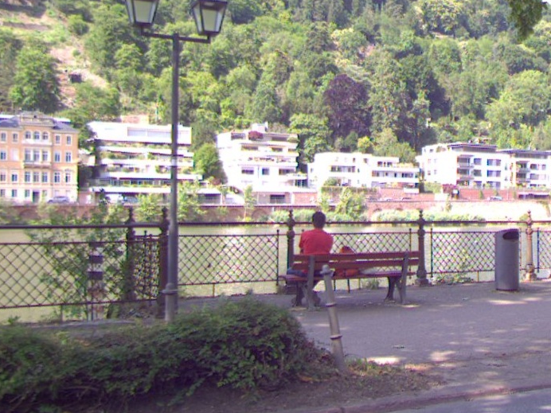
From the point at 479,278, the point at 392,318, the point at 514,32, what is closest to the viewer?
the point at 392,318

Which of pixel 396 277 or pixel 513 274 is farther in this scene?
pixel 513 274

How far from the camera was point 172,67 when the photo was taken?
31.5ft

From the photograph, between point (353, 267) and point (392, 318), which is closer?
point (392, 318)

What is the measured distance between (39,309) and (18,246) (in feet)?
4.82

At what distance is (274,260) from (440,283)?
2776 mm

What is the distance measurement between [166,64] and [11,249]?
2.67m

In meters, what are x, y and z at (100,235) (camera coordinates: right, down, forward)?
(-2.02, 0.33, 9.82)

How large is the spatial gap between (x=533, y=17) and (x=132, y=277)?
45.0 feet

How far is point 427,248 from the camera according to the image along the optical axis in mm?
13660

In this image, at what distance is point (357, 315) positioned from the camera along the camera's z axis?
31.8ft

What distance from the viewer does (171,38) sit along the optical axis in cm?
955

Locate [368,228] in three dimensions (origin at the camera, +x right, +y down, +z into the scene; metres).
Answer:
(1.60, 0.36, 13.32)

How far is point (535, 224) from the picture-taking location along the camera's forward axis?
1472 cm

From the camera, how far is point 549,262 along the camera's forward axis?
49.2 ft

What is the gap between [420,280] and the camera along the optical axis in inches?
526

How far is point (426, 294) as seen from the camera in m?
11.6

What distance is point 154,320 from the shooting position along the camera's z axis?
31.3 feet

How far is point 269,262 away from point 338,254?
1.90 metres

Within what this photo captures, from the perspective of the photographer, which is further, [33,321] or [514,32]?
[514,32]

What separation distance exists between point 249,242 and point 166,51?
12.9 feet

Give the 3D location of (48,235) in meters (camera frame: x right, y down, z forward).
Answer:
(-2.90, 0.36, 10.90)

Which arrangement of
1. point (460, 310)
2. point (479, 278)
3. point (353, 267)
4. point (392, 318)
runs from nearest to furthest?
point (392, 318)
point (460, 310)
point (353, 267)
point (479, 278)
